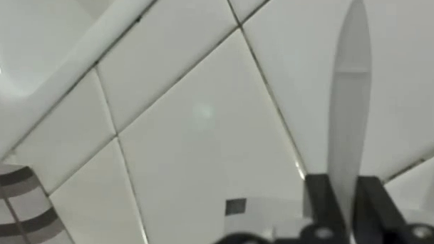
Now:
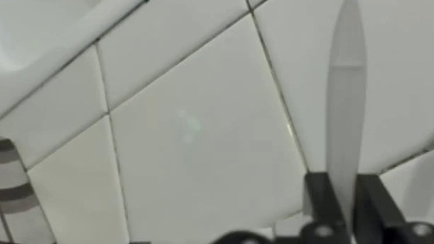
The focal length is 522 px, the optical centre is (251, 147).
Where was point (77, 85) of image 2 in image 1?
[83, 109]
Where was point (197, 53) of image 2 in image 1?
[193, 71]
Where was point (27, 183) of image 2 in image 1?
[50, 208]
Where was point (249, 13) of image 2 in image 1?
[238, 28]
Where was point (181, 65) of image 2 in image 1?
[179, 84]
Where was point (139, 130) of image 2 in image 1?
[147, 151]
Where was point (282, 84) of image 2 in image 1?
[278, 99]
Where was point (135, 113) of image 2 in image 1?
[142, 134]
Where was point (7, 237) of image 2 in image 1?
out of view
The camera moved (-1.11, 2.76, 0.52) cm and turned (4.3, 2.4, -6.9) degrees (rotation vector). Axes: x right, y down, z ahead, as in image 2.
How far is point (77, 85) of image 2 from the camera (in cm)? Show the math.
Match in image 1: (83, 109)
Lens distortion: small
With the camera's turn undone = (83, 109) rotated by (-4.3, -2.4, 6.9) degrees = (63, 126)
Shift in y = 126 − 85 = 41 px
Pixels from centre = 126 − 147 = -21 px
Depth = (focal length × move down − pixels from centre × move ahead) / shift = (522 × 2.76 − (-21) × 0.52) / 41 = (1440.72 − (-10.92)) / 41 = 1451.64 / 41 = 35.4 cm
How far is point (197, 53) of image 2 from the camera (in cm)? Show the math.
Match in image 1: (193, 71)
Lens distortion: small
With the camera's turn undone = (193, 71) rotated by (-4.3, -2.4, 6.9) degrees = (179, 103)
Shift in y = 103 − 53 = 50 px
Pixels from centre = 103 − 147 = -44 px
Depth = (focal length × move down − pixels from centre × move ahead) / shift = (522 × 2.76 − (-44) × 0.52) / 50 = (1440.72 − (-22.88)) / 50 = 1463.6 / 50 = 29.3 cm
